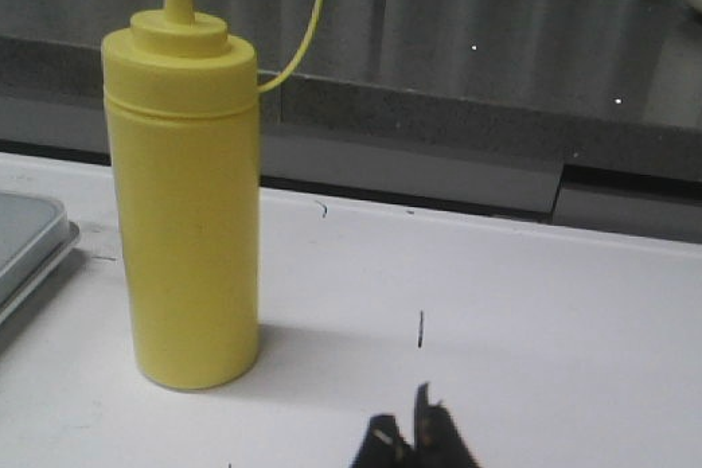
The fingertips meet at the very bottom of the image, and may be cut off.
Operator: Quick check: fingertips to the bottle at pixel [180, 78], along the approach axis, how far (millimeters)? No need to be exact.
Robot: About 167 millimeters, forward only.
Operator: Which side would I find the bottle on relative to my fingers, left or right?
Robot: The answer is left.
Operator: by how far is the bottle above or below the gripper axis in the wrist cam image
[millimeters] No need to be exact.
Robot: You need 54 millimeters up.
